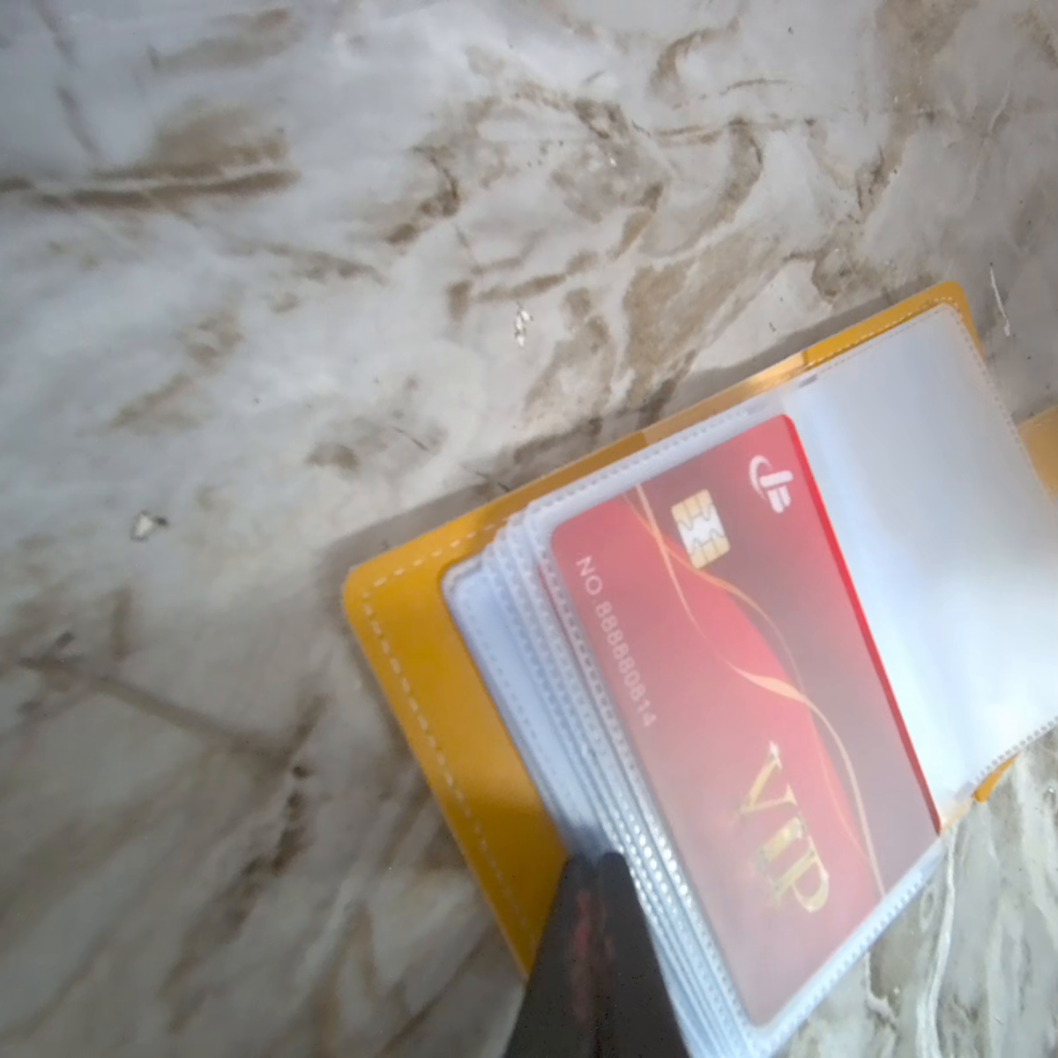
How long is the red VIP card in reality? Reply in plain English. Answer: Around 8.4 cm long.
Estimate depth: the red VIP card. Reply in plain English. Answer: Approximately 10.0 cm.
